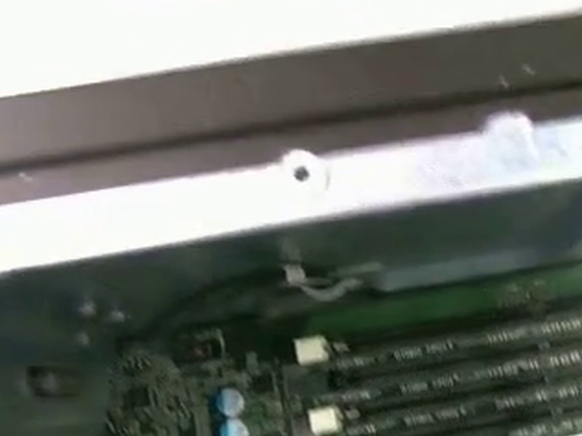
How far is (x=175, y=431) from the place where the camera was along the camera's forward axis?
0.720 ft

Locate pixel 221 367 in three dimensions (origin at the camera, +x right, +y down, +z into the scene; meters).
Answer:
(-0.021, 0.045, 0.223)

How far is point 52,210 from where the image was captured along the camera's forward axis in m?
0.081

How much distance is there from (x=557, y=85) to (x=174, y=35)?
0.686ft

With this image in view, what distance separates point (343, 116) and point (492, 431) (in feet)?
0.528

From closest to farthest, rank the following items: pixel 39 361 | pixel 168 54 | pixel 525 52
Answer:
pixel 525 52 < pixel 39 361 < pixel 168 54

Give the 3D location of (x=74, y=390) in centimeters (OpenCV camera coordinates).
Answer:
(-4.5, 3.6, 15.6)

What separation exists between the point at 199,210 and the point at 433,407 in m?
0.155

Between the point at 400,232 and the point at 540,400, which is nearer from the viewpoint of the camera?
the point at 400,232

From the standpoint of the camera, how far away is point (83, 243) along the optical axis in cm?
8.0

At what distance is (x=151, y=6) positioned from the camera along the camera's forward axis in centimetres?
27.4

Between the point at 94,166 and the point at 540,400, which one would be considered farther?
the point at 540,400

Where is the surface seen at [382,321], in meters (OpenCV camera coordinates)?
(0.028, 0.032, 0.221)

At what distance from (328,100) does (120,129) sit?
2.2 centimetres

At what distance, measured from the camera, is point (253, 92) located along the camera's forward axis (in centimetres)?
8.1

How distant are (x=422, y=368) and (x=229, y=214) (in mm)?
152

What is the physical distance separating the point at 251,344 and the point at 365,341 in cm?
3.5

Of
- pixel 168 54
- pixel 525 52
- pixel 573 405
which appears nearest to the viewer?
pixel 525 52

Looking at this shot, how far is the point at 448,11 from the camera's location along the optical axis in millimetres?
267

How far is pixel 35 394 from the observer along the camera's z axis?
13.8cm

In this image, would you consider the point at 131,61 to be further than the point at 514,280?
Yes

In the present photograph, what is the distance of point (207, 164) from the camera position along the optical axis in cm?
8.0

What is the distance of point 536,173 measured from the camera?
7.8cm
